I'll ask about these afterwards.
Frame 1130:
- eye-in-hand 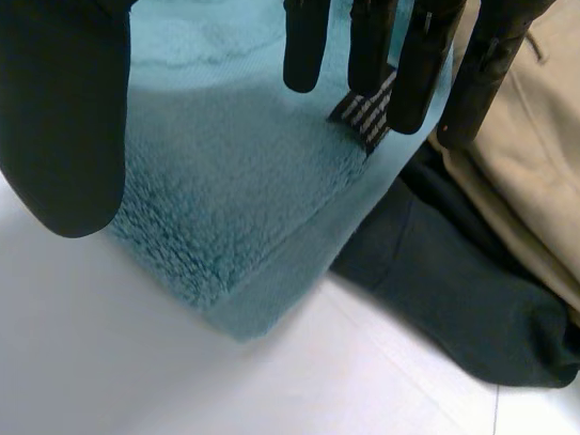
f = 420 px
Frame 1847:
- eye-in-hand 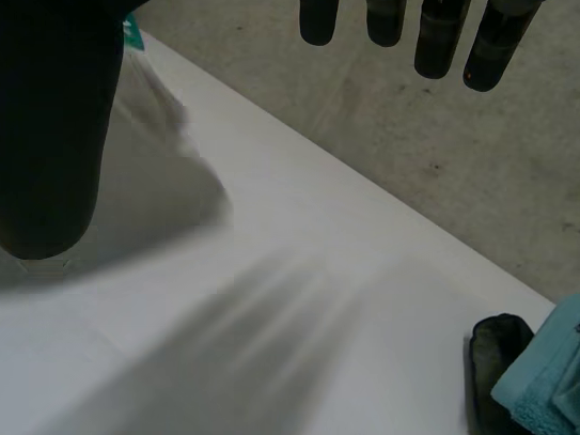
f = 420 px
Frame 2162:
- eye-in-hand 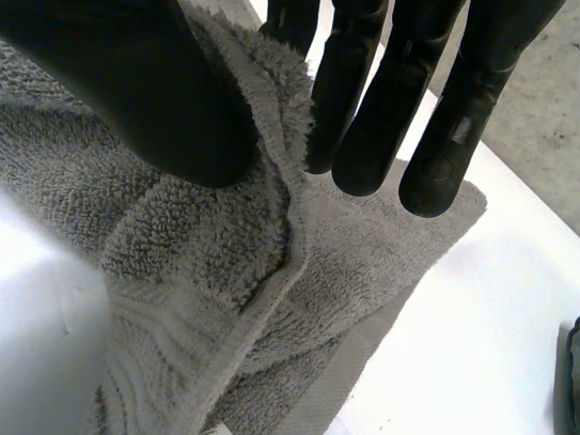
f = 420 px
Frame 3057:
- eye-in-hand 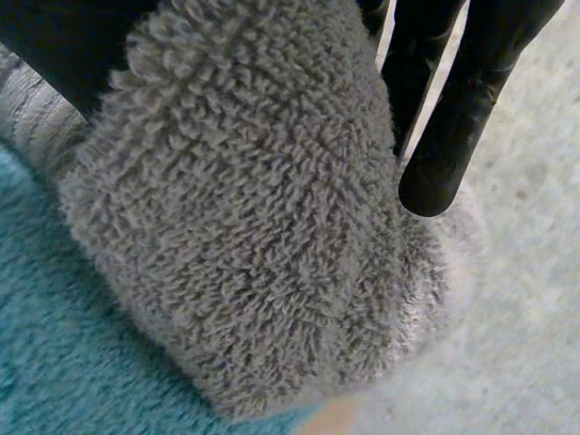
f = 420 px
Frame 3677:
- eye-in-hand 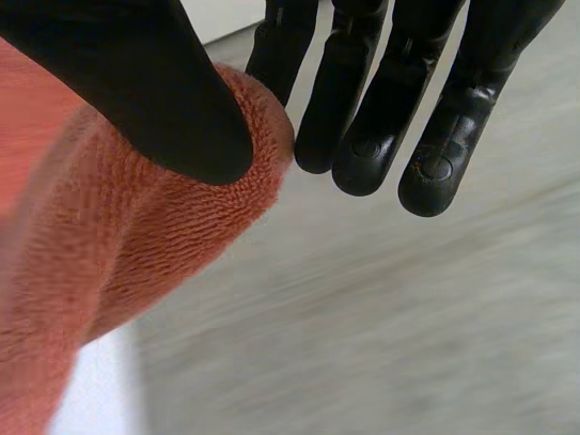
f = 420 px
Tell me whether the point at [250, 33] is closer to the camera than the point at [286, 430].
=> Nope
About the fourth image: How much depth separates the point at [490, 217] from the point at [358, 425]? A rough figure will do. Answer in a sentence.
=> Relative to the point at [490, 217], the point at [358, 425] is further back by 0.08 meters.
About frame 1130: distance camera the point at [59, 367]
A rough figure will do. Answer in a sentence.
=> The range from the camera to the point at [59, 367] is 0.11 meters.
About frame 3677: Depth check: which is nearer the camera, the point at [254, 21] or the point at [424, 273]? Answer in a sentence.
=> Between the point at [254, 21] and the point at [424, 273], the lens is nearest to the point at [424, 273].
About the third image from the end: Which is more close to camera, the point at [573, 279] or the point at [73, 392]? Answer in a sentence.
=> Of the point at [573, 279] and the point at [73, 392], the lower depth value goes to the point at [73, 392].
